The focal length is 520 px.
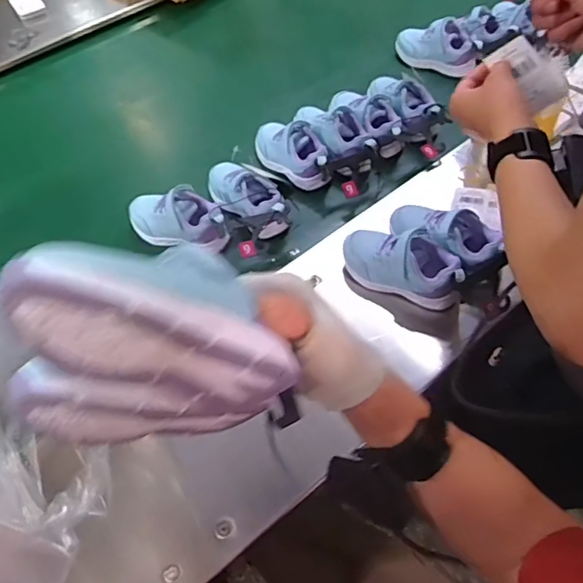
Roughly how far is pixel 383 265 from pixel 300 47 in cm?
61.7

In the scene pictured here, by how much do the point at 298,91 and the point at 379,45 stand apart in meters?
0.214

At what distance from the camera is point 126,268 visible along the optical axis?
243 millimetres

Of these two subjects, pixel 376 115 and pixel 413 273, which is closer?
pixel 413 273

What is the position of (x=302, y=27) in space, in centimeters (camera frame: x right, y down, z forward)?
(2.2, -55.0, 108.1)

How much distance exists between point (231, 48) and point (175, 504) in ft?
2.789

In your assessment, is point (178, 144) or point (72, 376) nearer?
point (72, 376)

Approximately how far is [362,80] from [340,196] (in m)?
0.269

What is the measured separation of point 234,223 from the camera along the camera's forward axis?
0.703 m

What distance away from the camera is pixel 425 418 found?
37.8cm

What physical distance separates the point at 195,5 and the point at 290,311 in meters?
1.076

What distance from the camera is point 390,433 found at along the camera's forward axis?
0.374 metres

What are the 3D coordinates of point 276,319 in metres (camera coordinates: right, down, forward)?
(-0.008, 0.015, 0.287)

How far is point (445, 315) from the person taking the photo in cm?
62.8

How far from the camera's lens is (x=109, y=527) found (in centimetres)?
57.5

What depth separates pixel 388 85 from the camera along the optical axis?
2.770ft

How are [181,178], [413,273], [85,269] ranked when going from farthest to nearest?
[181,178] > [413,273] > [85,269]

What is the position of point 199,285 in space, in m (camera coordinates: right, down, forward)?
(-0.047, -0.003, 0.267)

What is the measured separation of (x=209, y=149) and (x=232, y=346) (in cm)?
76.5

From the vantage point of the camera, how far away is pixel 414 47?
0.932m

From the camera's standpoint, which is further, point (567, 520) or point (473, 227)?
point (473, 227)

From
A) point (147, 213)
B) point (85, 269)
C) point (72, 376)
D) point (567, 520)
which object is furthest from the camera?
point (147, 213)

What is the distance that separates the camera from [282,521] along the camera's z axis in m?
0.626
